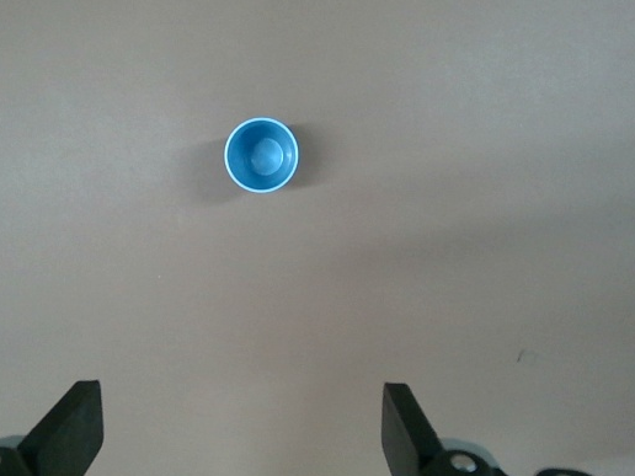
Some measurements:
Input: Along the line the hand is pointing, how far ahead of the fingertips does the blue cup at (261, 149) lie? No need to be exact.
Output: 43cm.
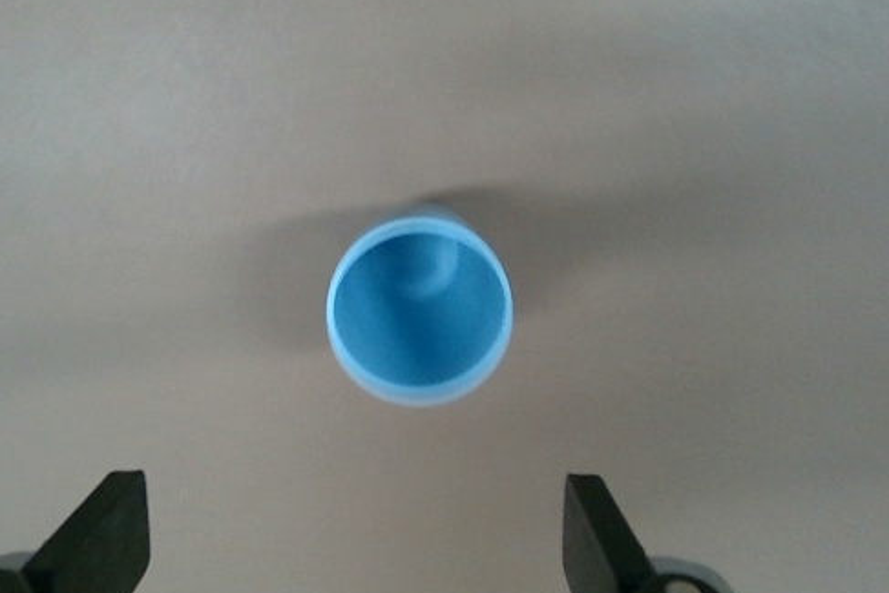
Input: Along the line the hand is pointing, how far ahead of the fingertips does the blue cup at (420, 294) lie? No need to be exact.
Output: 23cm.
